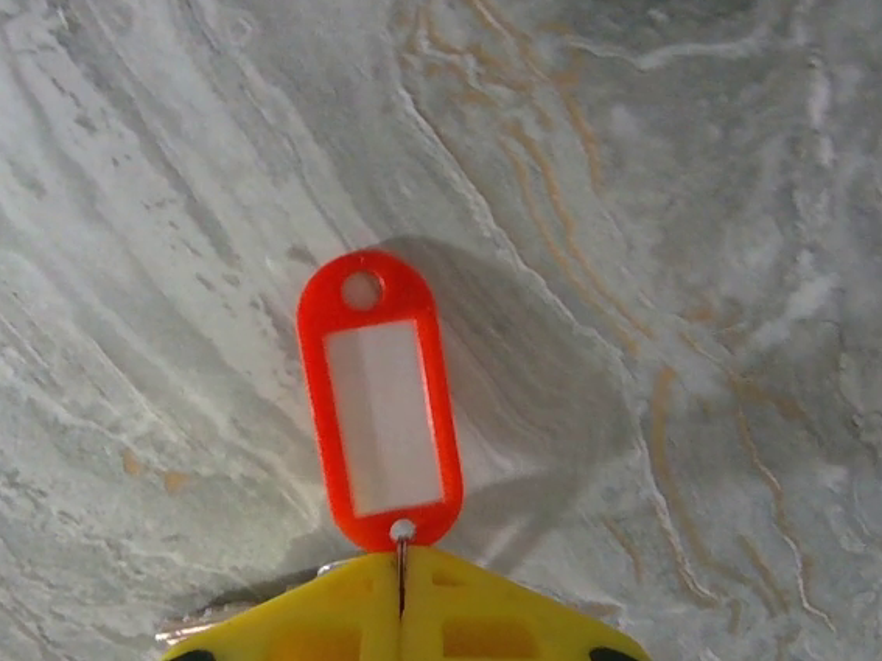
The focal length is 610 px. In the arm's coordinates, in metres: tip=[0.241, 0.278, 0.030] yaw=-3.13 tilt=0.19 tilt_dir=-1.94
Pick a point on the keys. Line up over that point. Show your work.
Keys: at (378, 400)
Spot straight below the gripper: (396, 547)
Offset right in the picture ≈ -0.002 m
Offset up in the picture ≈ 0.026 m
Picture right, in the arm's axes = (cos(yaw), sin(yaw)) = (cos(-3.13), sin(-3.13)) = (-1.000, -0.012)
Picture up, in the arm's axes = (-sin(yaw), cos(yaw)) = (0.012, -1.000)
Move = offset right · picture right + offset up · picture up = -0.002 · (-1.000, -0.012) + 0.026 · (0.012, -1.000) = (0.002, -0.026) m
Goal = tip + move = (0.241, 0.278) + (0.002, -0.026) = (0.243, 0.252) m
Length of the move = √(0.002² + (-0.026)²) = 0.026 m
Lined up to begin with (within 0.02 m)? 0.026 ≥ 0.02, so no
